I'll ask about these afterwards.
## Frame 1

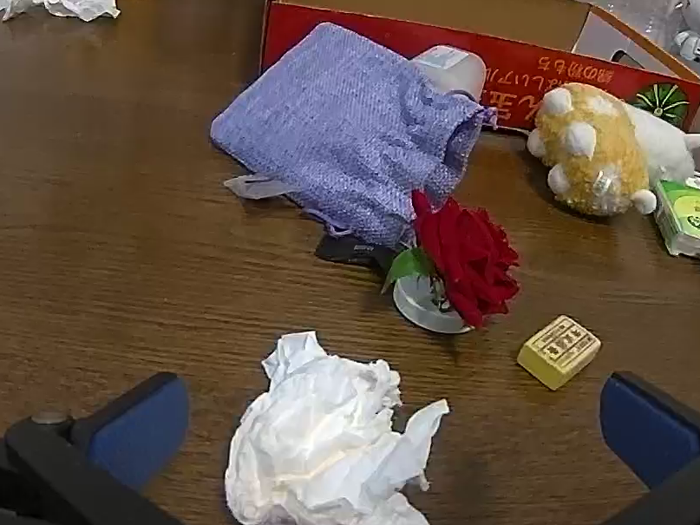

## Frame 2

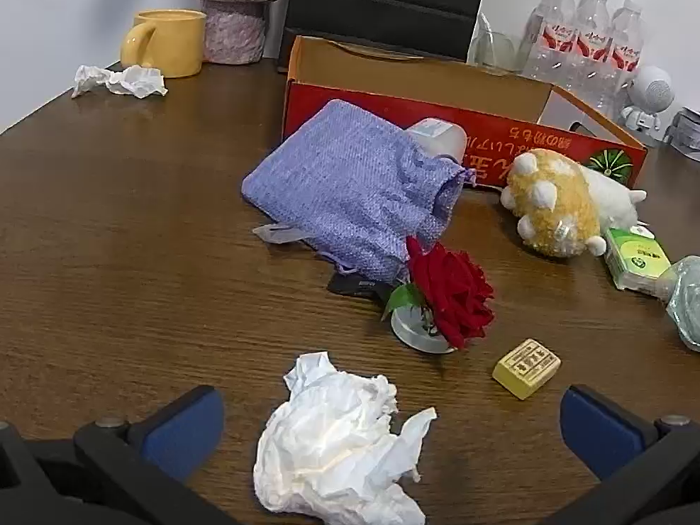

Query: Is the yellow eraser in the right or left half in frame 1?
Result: right
